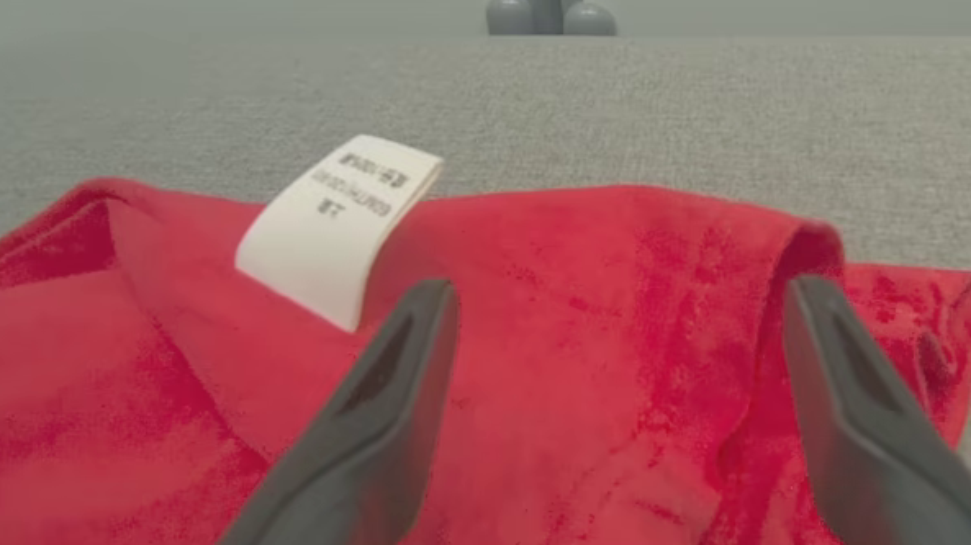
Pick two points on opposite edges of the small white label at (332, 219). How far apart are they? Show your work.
Real size ≈ 2.9 cm
Endpoints: (291, 298), (376, 137)
Size in the image = √((376 − 291)² + (298 − 137)²) = 182 px
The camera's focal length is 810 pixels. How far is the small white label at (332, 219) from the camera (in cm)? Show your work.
Distance = focal length × real size ÷ size in the image = 810 × 2.9 ÷ 182 = 12.9 cm
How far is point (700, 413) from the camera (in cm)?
13.0
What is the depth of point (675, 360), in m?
0.136
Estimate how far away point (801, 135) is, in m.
0.240
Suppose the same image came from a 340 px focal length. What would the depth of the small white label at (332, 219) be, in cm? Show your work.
Distance = focal length × real size ÷ size in the image = 340 × 2.9 ÷ 182 = 5.4 cm
